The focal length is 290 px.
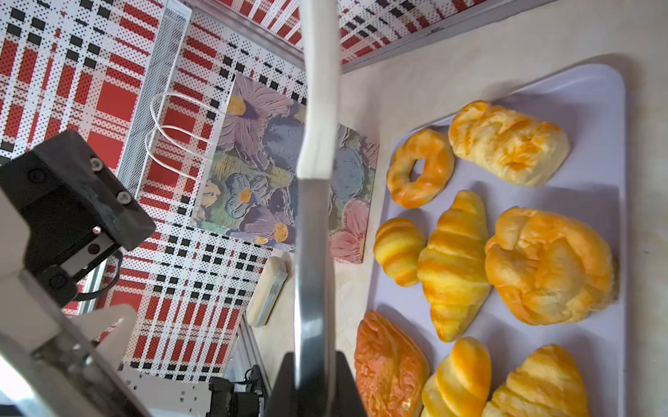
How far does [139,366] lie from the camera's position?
0.801 m

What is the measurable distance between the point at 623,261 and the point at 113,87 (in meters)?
0.881

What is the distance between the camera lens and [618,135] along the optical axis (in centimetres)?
25.6

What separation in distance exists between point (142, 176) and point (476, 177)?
68.8 centimetres

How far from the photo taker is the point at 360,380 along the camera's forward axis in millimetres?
356

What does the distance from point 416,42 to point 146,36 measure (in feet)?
1.988

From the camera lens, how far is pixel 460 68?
0.427m

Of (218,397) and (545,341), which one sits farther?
(218,397)

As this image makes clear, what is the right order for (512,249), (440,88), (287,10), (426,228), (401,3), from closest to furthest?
(512,249) → (426,228) → (440,88) → (401,3) → (287,10)

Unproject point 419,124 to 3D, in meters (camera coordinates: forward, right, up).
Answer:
(0.466, 0.131, 0.122)

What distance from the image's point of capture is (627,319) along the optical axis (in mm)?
225

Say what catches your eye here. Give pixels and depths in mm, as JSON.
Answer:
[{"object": "lilac tray", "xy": [596, 100], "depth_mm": 276}, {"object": "paper bag", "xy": [268, 167], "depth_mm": 418}, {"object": "fake bread", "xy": [457, 262], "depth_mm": 298}]

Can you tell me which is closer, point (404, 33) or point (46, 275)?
point (46, 275)

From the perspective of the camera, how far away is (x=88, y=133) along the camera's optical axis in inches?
24.73

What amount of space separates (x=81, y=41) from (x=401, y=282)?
2.637 ft

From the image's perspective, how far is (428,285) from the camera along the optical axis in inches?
12.57

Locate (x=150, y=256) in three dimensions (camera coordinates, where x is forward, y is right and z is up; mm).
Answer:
(756, -505, -124)

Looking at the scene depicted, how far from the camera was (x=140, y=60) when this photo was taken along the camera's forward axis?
646 mm
